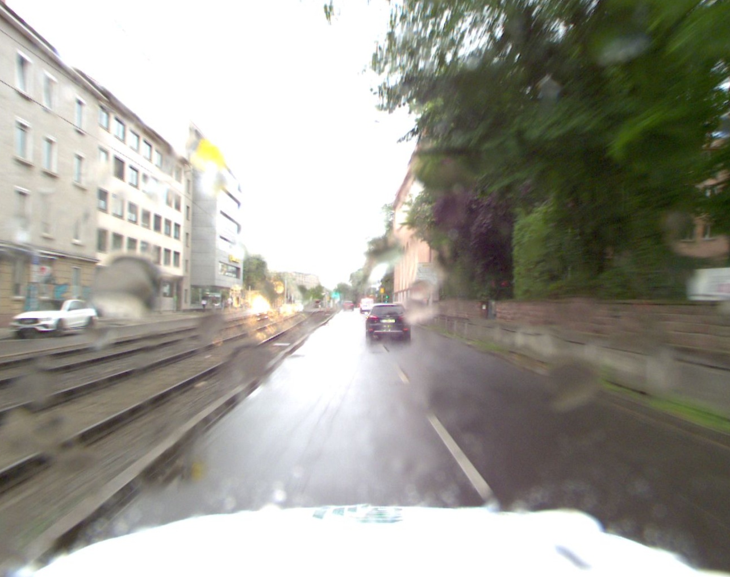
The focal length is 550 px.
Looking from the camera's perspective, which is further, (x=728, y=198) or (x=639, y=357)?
(x=728, y=198)

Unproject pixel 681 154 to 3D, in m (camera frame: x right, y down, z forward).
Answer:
(7.84, -3.26, 13.97)

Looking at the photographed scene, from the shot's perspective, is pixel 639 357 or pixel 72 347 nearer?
pixel 639 357

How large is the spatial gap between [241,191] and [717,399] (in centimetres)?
7645

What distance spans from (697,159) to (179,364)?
13.3m

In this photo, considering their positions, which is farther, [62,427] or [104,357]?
[104,357]

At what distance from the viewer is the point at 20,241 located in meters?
27.3

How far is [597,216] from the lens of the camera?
15.4 metres

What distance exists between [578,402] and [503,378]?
8.51ft

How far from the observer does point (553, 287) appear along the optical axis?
18467mm

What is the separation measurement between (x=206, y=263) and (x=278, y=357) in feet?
173

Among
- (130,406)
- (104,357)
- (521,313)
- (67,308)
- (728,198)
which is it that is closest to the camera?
(130,406)

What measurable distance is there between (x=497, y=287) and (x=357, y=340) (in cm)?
1056

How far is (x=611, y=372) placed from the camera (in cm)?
917

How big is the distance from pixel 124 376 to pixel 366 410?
17.8 ft

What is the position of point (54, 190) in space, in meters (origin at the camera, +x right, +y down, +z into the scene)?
(-17.36, -5.38, 30.35)

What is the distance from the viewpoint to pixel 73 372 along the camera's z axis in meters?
11.0

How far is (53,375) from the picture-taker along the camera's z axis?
10.7 metres

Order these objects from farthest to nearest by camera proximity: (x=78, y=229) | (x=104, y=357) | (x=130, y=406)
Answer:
(x=78, y=229)
(x=104, y=357)
(x=130, y=406)

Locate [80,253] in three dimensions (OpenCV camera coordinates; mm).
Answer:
(-17440, -2099, 33340)

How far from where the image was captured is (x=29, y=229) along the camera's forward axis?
91.7 feet

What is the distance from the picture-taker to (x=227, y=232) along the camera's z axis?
227 feet

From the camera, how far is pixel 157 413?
7.31 meters
